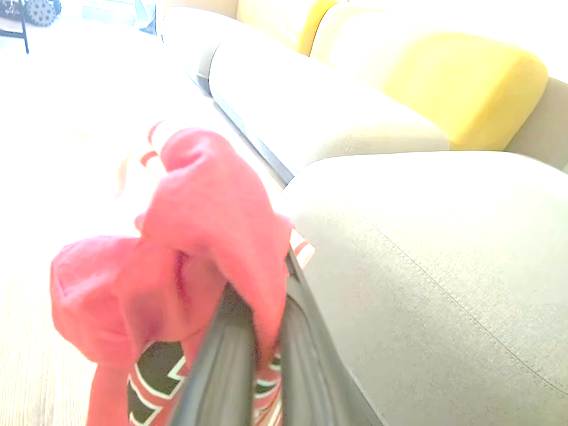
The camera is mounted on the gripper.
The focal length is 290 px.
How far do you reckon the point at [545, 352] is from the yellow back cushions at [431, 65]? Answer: About 1.133 m.
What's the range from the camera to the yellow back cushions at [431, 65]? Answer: About 1.132 m.
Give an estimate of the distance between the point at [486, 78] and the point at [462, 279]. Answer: About 0.942 m.
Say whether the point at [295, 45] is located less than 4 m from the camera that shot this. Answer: Yep.
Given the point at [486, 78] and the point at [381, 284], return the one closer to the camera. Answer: The point at [381, 284].
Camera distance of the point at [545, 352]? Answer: About 0.322 m.
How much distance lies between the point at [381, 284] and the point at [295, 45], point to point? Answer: About 1.800 m.
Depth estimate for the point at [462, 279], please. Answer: About 0.383 m.
